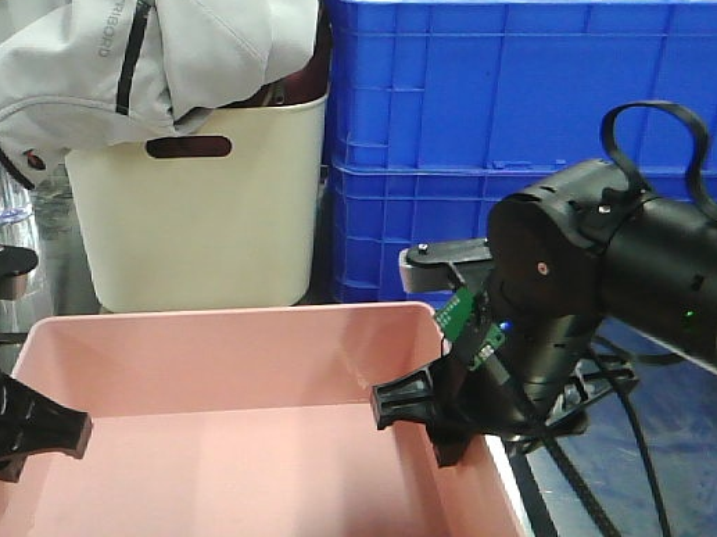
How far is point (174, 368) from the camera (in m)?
0.57
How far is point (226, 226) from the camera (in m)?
0.66
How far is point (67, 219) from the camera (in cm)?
90.5
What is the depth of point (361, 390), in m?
0.59
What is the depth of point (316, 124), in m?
0.63
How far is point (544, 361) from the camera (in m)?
0.35
